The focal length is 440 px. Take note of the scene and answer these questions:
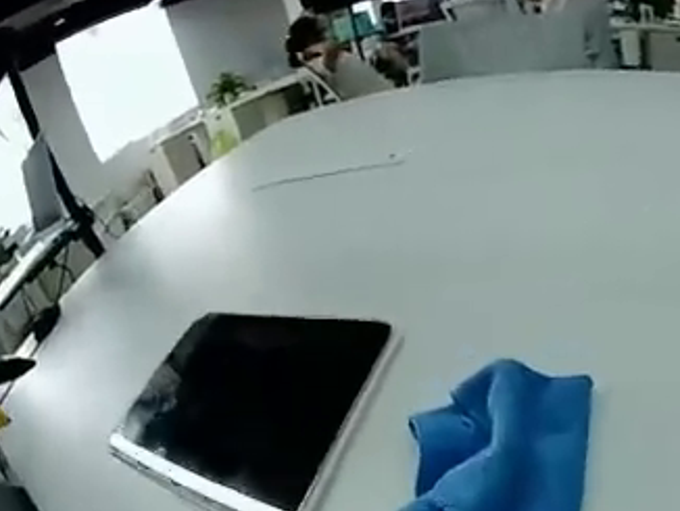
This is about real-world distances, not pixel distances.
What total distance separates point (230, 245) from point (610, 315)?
0.470 meters

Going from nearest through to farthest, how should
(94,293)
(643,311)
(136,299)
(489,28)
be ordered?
(643,311) → (136,299) → (94,293) → (489,28)

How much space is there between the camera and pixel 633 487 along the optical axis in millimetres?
145

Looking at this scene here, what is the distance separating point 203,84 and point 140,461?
19.186 ft

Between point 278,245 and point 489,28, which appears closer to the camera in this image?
point 278,245

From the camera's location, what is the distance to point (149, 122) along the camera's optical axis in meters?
5.076

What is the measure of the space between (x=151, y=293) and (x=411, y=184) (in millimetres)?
372

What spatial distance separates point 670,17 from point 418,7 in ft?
5.758

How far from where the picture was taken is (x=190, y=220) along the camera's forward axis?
2.587 ft

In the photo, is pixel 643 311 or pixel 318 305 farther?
pixel 318 305

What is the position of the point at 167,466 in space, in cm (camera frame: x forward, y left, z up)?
(27.1, 13.2, -13.7)

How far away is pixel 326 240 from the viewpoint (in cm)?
46.7

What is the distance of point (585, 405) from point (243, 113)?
4493 mm

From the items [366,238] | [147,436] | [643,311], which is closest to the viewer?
[643,311]

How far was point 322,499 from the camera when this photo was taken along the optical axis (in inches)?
8.16

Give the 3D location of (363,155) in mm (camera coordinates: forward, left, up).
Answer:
(694, -32, 161)

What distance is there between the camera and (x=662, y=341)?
20.4 centimetres

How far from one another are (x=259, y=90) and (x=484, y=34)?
142.41 inches

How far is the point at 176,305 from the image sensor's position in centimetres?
49.4

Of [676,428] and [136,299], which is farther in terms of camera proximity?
[136,299]

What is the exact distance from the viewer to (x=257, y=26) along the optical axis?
5545mm

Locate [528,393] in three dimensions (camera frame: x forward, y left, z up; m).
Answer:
(0.194, -0.092, -0.067)

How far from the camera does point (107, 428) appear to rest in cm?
35.4
